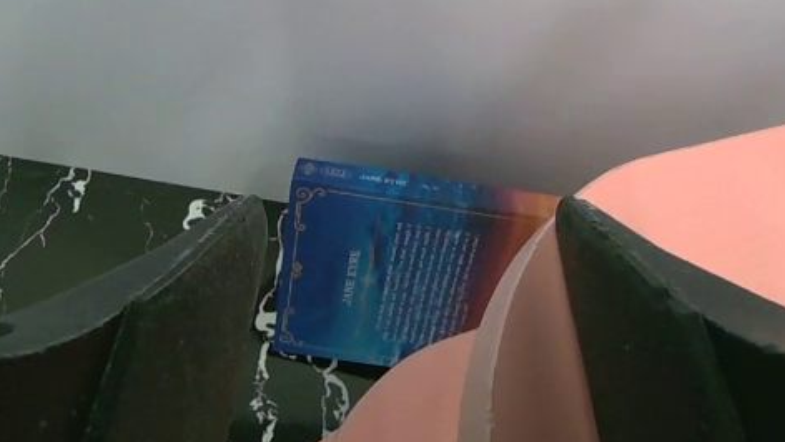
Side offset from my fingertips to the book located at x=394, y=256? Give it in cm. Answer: 1.8 centimeters left.
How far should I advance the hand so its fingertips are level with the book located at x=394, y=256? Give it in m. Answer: 0.131 meters.
